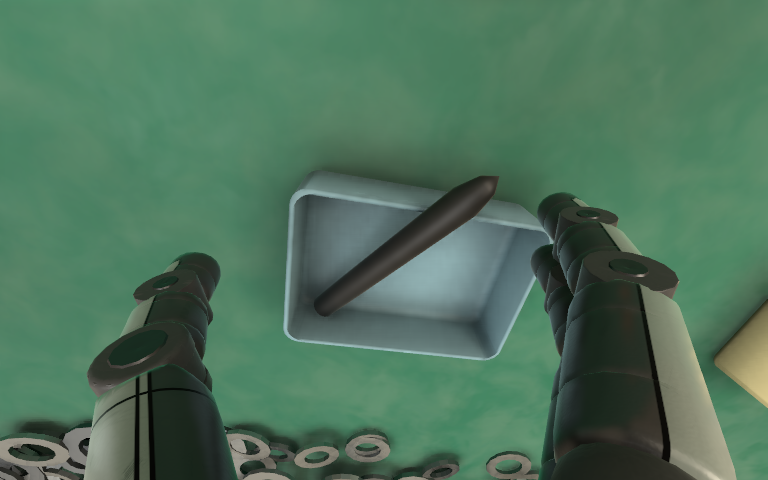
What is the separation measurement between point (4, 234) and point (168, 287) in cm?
19.1

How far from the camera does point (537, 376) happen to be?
27.3 cm

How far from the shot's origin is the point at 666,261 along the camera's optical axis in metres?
0.22

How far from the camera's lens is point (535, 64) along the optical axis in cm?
16.0

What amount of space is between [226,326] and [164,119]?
14.7cm

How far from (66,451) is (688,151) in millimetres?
540

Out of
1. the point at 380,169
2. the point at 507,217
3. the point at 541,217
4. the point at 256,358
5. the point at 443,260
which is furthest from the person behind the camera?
the point at 256,358

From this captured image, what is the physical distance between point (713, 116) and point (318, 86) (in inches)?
8.86

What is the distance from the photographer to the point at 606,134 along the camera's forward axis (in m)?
0.18

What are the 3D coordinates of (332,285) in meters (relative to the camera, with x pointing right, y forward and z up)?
(-0.033, 0.196, -0.029)

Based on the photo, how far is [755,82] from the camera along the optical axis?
0.553 feet

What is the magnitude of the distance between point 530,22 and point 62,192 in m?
0.28

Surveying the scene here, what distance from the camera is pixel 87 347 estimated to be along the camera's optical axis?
9.28 inches

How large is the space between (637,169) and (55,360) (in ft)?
1.45

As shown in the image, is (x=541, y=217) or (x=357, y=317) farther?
(x=357, y=317)

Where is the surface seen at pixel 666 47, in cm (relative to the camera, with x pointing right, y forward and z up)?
(14.7, 15.9, 10.0)

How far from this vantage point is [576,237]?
8.9cm

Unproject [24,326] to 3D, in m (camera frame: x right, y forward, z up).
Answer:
(-0.264, 0.224, -0.063)

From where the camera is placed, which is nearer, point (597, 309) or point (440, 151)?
point (597, 309)

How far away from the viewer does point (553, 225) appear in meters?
0.11

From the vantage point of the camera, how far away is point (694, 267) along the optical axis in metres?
0.23

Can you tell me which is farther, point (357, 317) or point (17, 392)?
point (17, 392)

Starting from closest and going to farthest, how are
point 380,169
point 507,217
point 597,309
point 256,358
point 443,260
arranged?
1. point 597,309
2. point 507,217
3. point 380,169
4. point 443,260
5. point 256,358
